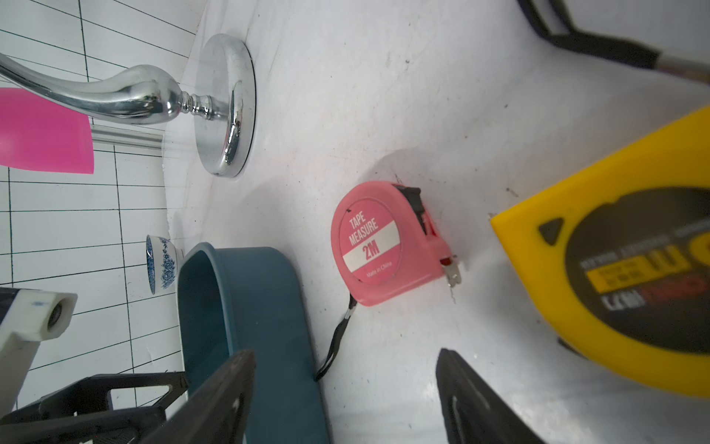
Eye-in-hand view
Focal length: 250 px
The estimated depth of the spot at pixel (429,356) from the camera is 12.9cm.
From the viewpoint of this photo, the spot at pixel (354,416) is 17.3cm away.
The spot at pixel (534,188) is at a depth of 9.4cm.
Looking through the camera, the spot at pixel (233,376) is about 7.9cm away.
In camera coordinates, the spot at pixel (260,424) has a depth of 15.3cm.
Between the spot at pixel (599,290) and the spot at pixel (324,188), the one lying at greater depth is the spot at pixel (324,188).
